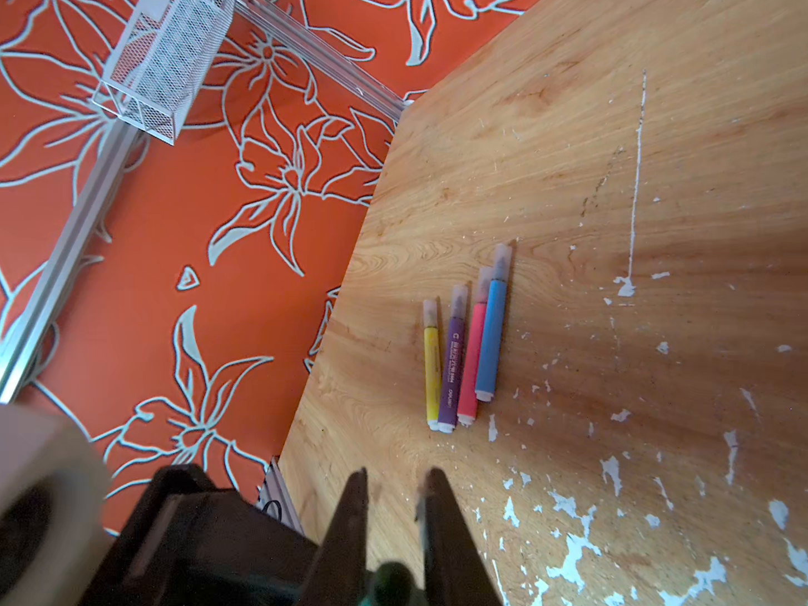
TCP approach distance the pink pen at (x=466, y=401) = 17.6cm
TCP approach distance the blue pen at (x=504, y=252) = 26.0cm
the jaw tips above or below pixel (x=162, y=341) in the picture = below
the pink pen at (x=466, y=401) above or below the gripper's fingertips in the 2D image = above
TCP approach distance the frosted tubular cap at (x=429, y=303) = 30.3cm
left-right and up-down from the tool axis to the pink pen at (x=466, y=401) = 6.2cm right / 14.5cm down
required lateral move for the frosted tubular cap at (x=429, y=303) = right
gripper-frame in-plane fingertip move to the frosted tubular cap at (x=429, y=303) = 4.1cm right / 13.0cm down
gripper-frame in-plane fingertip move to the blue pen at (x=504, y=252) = 10.4cm right / 5.3cm down
